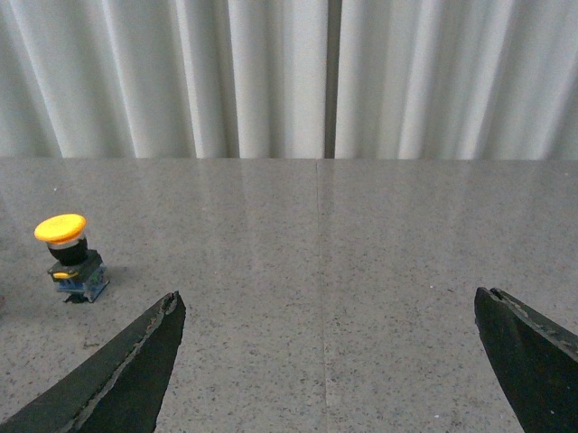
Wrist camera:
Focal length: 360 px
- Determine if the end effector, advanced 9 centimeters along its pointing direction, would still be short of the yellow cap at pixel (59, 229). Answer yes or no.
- Yes.
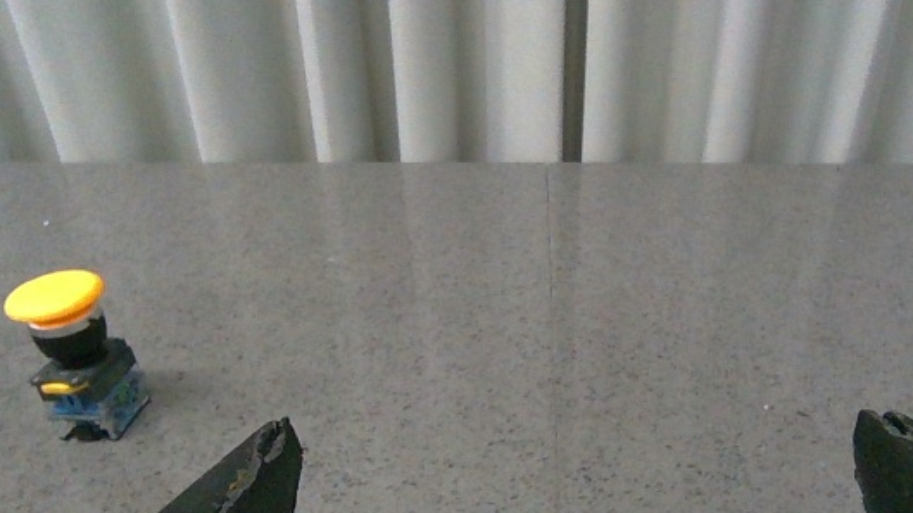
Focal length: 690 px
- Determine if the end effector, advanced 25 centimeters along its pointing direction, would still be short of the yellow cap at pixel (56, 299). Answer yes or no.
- No.
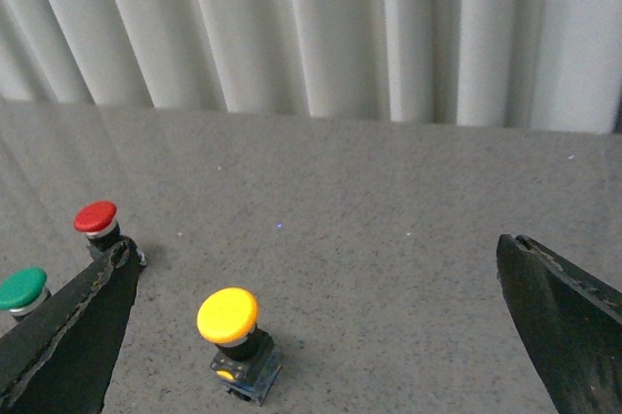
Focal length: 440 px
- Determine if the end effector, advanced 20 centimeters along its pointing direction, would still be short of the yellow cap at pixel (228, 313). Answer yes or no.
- No.
